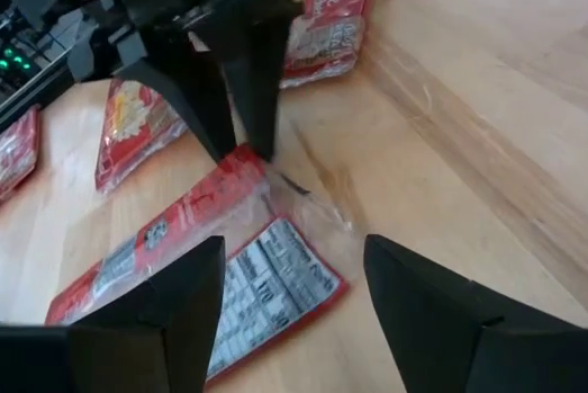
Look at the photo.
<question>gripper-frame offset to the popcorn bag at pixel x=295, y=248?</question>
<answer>0.1 in right, 0.9 in down, 1.9 in forward</answer>
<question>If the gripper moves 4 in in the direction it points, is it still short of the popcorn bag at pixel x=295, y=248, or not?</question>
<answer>No</answer>
